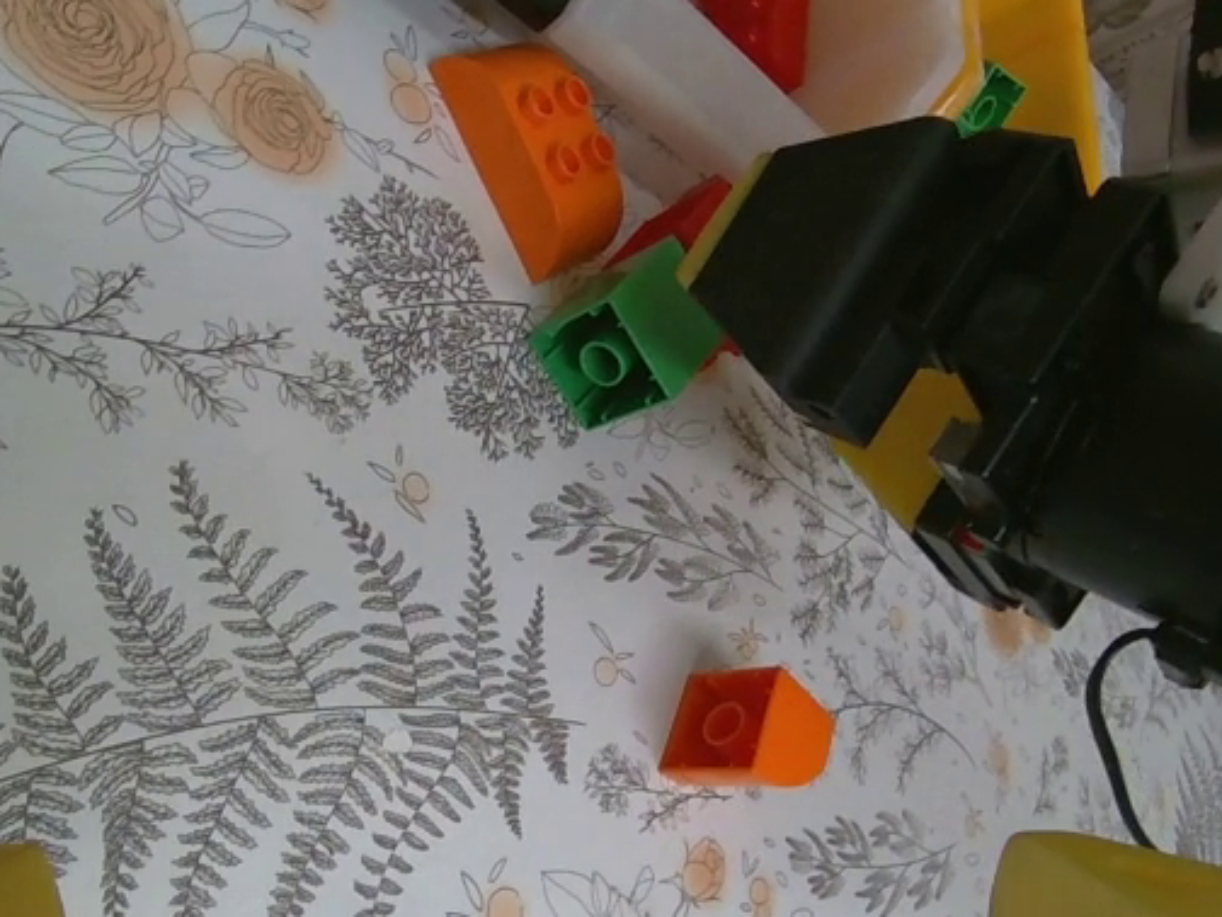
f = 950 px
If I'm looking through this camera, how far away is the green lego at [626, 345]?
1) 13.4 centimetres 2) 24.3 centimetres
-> 2)
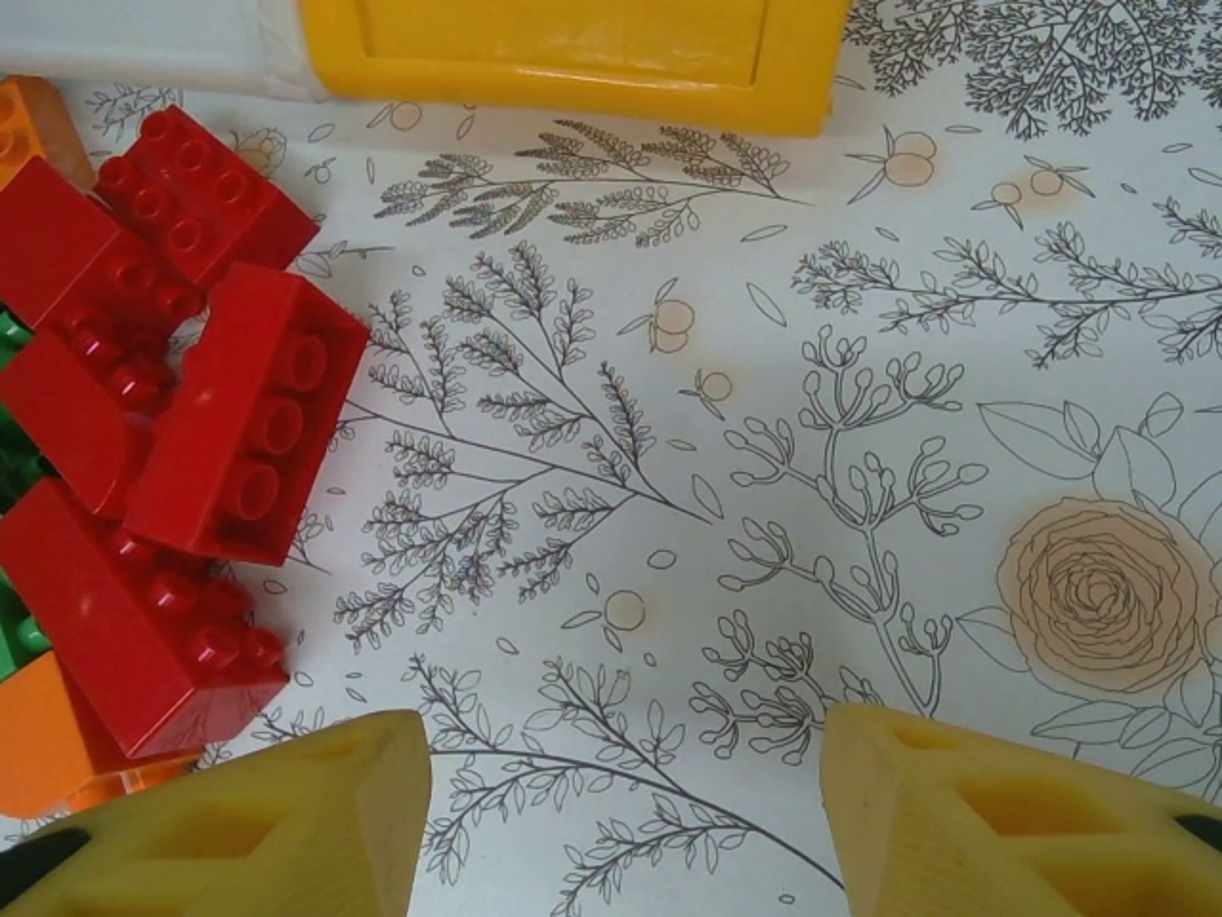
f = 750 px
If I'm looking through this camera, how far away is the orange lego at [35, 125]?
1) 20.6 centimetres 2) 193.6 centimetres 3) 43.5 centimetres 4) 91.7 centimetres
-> 1)
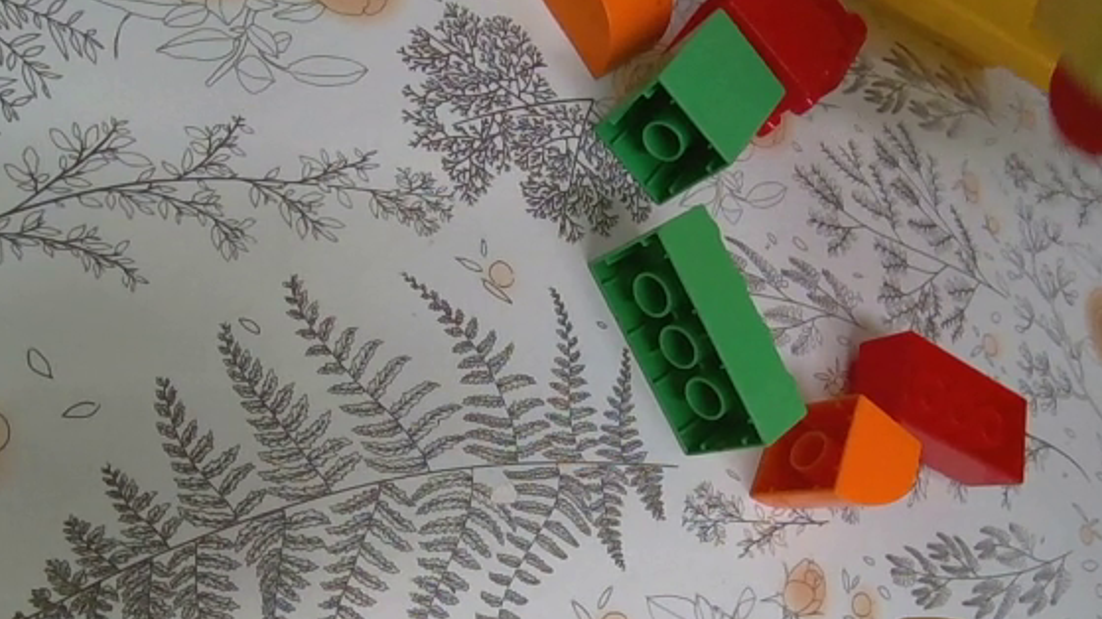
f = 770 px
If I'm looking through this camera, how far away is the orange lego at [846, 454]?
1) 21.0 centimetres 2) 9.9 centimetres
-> 1)
